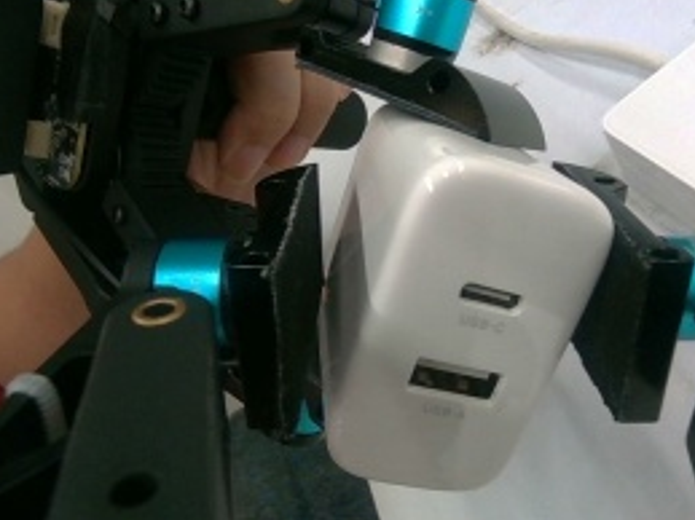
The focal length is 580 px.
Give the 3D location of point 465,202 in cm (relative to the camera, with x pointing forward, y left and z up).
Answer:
(8.3, -1.7, 0.8)

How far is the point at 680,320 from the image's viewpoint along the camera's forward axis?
81 mm

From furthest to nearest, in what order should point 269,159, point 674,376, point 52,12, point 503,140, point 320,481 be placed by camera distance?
point 320,481 > point 269,159 > point 674,376 > point 52,12 > point 503,140

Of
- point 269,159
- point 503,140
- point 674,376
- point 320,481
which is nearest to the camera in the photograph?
point 503,140

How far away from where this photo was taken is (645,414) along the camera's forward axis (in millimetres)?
86

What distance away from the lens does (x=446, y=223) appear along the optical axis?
84 mm

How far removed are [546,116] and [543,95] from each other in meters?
0.017

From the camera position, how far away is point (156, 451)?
0.053 metres

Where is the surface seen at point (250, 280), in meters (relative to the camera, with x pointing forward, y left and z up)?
(0.081, 0.013, -0.003)

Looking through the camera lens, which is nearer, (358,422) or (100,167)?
(358,422)

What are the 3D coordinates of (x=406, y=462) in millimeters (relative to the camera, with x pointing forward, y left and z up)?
(98, -10, -34)

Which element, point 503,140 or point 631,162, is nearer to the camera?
point 503,140

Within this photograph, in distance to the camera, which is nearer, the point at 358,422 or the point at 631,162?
the point at 358,422

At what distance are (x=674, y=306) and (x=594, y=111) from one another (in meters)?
0.200

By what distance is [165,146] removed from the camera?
0.501ft

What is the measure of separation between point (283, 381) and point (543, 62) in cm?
27.0

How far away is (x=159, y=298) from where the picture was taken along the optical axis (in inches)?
3.05

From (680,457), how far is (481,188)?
4.70 inches

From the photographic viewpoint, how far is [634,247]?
0.082m

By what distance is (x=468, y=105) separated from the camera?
0.093 metres

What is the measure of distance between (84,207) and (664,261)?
0.132m

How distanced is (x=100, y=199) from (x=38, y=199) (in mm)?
16

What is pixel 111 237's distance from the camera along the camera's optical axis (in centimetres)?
14.9
